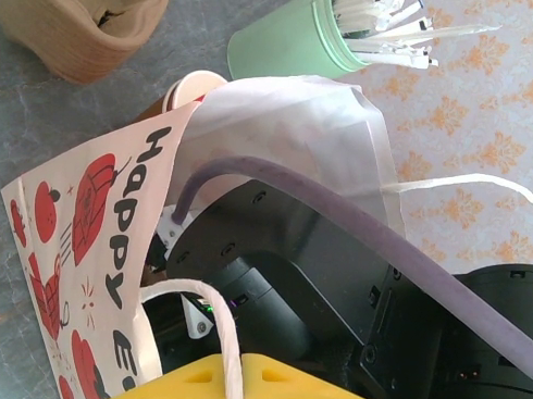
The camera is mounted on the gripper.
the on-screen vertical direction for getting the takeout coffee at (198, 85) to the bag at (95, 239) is down
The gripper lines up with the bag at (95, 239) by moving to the left.
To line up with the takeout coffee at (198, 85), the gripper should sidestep left.
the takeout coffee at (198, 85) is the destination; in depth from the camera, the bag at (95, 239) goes farther
